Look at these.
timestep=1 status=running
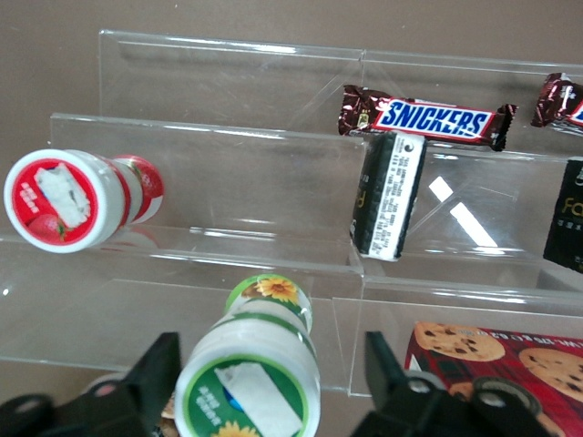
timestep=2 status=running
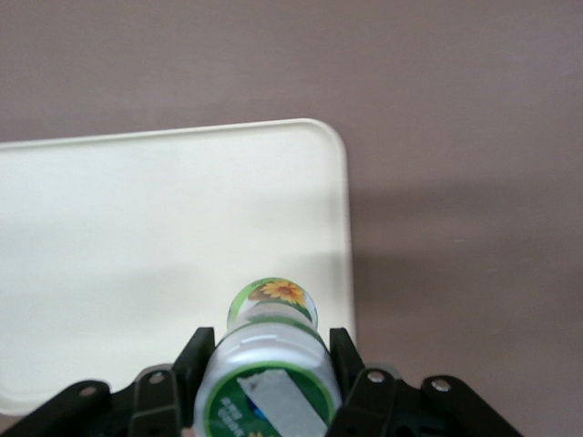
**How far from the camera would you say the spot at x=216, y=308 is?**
Depth: 13.5 inches.

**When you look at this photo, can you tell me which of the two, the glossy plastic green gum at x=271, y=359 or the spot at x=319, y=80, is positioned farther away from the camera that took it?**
The spot at x=319, y=80 is the more distant one.

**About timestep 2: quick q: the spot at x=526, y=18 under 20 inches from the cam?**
yep

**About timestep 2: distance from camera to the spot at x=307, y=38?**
About 11.6 inches.

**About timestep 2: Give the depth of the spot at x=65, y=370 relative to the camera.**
14.1 inches or so.

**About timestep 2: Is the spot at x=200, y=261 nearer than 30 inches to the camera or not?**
yep

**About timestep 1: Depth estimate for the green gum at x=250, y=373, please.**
The camera is 4.8 inches from the green gum at x=250, y=373.

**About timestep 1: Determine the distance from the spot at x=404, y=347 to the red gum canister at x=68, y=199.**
I get 7.9 inches.

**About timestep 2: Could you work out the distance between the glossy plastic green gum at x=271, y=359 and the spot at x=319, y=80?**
approx 9.7 inches

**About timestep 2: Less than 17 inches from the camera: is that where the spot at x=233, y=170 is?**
yep

